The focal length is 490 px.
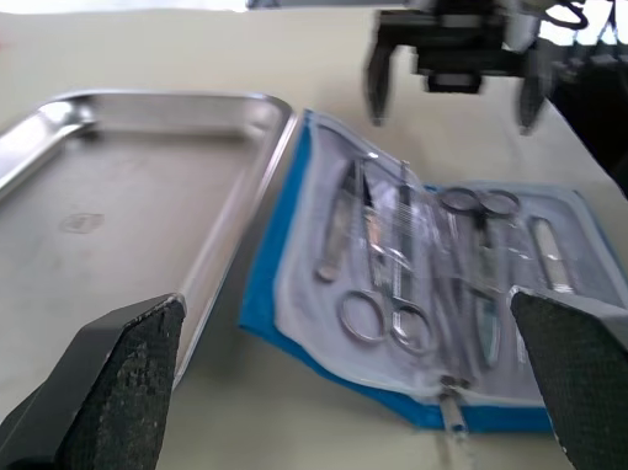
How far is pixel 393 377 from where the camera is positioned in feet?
0.614

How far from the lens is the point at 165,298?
0.094 metres

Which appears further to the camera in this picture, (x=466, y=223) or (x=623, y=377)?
(x=466, y=223)

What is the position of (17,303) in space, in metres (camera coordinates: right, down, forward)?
(-0.158, 0.036, 0.252)

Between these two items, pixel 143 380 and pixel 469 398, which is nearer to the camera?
pixel 143 380

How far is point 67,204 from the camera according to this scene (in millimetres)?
327

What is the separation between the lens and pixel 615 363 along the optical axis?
0.069 meters

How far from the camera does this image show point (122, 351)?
6.9 centimetres

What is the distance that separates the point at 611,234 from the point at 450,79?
0.143 metres

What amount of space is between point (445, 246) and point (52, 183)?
28.2 centimetres

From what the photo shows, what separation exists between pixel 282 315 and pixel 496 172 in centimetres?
21.4

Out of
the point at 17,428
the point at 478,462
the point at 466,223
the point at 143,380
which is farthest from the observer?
the point at 466,223

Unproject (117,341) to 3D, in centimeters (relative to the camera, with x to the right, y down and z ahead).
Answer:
(-2.9, 1.5, 6.9)

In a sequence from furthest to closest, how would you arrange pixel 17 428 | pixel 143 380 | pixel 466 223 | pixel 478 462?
pixel 466 223, pixel 478 462, pixel 143 380, pixel 17 428

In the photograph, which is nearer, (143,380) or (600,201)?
(143,380)

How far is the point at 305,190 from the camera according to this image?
0.762ft

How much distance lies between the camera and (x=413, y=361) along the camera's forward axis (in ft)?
0.644

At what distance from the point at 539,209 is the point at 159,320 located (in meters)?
0.261

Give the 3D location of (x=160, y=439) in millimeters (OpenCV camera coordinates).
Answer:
(-27, 36, 83)

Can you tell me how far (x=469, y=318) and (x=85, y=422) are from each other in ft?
0.632

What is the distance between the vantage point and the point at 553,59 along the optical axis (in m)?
0.318

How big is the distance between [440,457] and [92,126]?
368 mm

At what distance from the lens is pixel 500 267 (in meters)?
0.250
